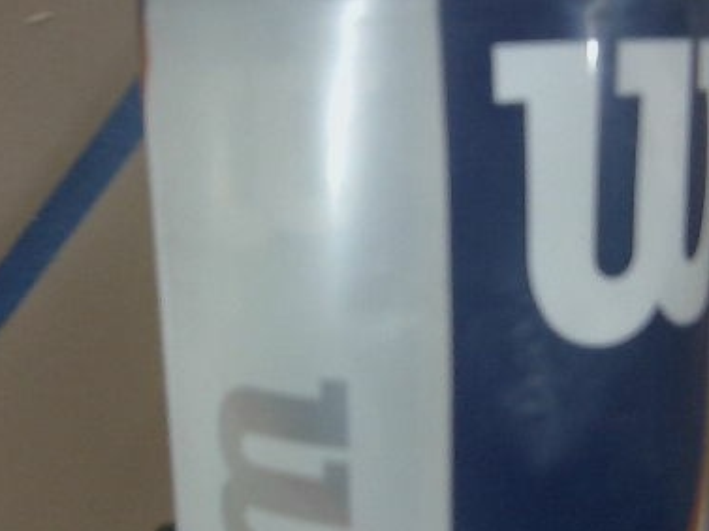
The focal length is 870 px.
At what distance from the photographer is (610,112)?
0.09m

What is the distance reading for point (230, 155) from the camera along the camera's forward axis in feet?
0.31

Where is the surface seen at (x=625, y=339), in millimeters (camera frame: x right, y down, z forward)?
(30, 8, 98)

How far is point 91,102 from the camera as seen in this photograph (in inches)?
8.42

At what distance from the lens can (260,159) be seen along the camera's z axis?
0.305ft

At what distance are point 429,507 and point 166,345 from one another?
0.04 meters

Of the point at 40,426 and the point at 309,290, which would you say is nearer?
the point at 309,290

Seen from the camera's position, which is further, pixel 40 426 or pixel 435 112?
pixel 40 426

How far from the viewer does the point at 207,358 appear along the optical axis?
0.336 ft

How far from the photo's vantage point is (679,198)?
9.8cm

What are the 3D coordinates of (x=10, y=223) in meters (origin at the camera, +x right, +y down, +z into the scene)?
(-0.085, -0.011, 0.216)

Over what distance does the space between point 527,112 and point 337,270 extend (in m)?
0.03

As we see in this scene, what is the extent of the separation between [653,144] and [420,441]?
0.135 feet

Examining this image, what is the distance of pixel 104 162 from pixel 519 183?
149 mm

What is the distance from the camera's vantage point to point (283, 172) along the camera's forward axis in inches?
3.63

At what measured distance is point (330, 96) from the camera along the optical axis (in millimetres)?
89

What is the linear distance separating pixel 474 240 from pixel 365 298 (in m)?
0.01

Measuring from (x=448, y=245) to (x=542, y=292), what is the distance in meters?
0.01

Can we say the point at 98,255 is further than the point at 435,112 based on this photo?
Yes

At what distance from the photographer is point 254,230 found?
0.10 m

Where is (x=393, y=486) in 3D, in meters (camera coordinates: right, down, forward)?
(0.004, 0.024, 0.097)
